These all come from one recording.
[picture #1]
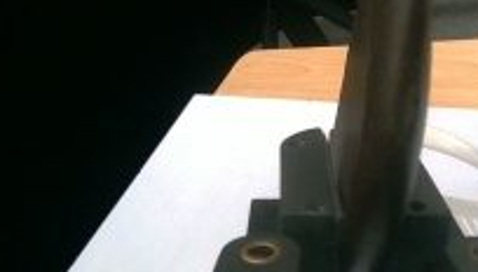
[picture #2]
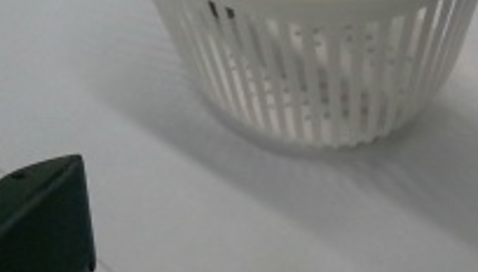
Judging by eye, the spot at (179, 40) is 20 cm from the camera.
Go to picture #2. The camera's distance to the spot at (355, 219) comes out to 20 cm.
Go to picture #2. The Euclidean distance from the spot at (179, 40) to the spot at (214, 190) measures 6 cm.
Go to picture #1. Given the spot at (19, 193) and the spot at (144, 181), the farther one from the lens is the spot at (19, 193).
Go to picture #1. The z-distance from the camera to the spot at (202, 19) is 145 cm.
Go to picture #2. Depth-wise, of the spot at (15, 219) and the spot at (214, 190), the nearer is the spot at (15, 219).
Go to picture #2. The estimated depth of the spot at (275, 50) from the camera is 16 cm.
